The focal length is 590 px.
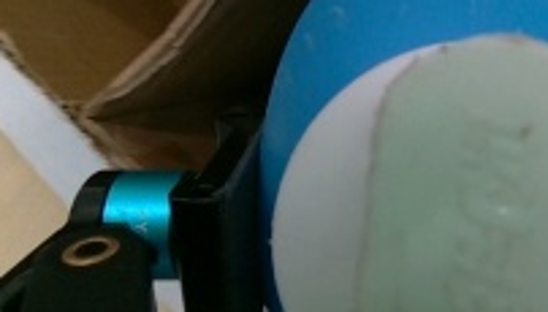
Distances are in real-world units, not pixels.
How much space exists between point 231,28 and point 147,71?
0.030m

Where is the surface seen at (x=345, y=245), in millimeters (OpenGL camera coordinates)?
(8, -9, -63)

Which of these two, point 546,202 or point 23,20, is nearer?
point 546,202

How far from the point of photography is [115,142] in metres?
0.145

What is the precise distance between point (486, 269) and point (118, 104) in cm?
10.8

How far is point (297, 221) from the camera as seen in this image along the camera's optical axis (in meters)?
0.066

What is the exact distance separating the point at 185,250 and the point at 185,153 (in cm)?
9.0

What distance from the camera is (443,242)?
0.058 meters

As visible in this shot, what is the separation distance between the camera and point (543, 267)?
0.056 metres

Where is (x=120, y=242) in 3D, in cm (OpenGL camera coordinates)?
(-1.8, -1.1, -7.8)

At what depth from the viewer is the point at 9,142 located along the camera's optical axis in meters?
0.363

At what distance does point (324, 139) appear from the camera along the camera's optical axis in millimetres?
64

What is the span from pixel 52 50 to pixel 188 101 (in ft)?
0.133

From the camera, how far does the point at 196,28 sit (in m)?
0.141

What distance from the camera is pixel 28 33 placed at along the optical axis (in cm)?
16.3

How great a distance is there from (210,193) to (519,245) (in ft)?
0.134

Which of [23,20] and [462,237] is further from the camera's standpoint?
[23,20]

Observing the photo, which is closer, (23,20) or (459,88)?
(459,88)

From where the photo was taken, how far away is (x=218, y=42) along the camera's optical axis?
0.162m

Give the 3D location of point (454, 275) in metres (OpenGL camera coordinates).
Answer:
(0.018, -0.012, -0.058)

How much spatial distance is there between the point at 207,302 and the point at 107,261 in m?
0.016
